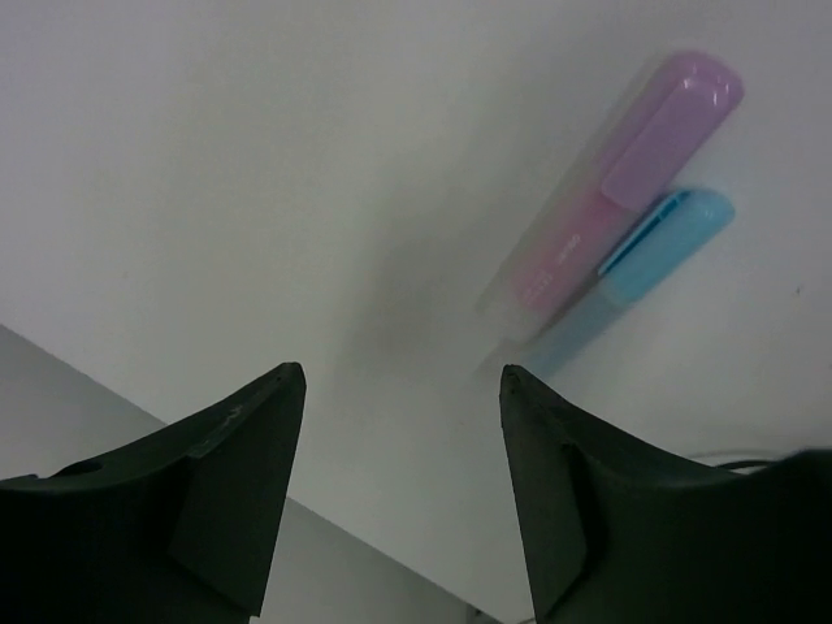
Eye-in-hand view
With a dark bar growing down from the image's top, would the blue highlighter @ [689, 217] stay uncovered longer than the pink highlighter @ [692, 91]? Answer in JSON.

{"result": "yes"}

Cropping slivers off the image's upper edge, which object is lost sooner, the pink highlighter @ [692, 91] or the blue highlighter @ [689, 217]? Answer in JSON.

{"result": "the pink highlighter"}

